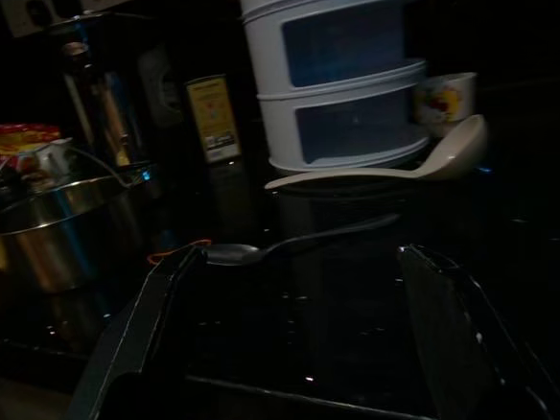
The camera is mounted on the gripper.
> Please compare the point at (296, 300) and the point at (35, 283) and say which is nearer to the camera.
The point at (296, 300).
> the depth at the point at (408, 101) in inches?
19.8in.
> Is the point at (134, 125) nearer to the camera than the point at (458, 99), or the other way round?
The point at (458, 99).
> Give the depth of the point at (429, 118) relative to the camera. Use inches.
20.1in.
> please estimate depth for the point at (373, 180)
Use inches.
18.0in.
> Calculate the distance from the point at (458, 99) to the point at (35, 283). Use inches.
19.9in.
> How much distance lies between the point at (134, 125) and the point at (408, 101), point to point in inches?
16.1in.
